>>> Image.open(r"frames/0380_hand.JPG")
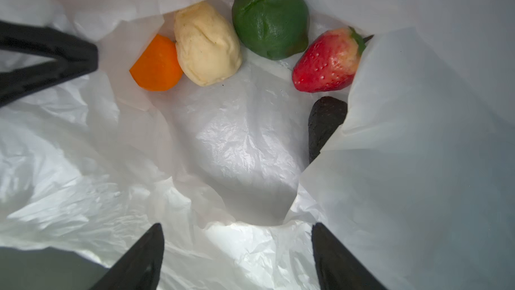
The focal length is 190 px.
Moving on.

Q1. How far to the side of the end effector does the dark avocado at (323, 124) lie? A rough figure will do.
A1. right: 3 in

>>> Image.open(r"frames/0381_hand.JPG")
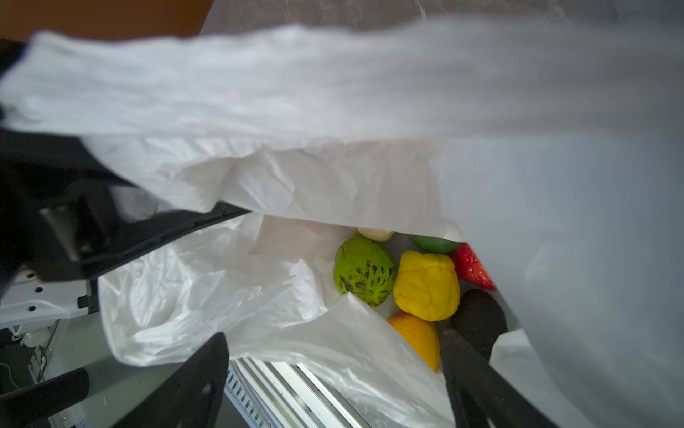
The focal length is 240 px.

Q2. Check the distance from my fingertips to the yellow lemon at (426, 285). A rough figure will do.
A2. 7 in

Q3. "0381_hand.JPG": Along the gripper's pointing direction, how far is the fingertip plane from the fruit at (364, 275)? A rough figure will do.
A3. 5 in

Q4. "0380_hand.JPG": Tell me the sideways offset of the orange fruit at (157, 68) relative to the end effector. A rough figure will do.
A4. left: 3 in

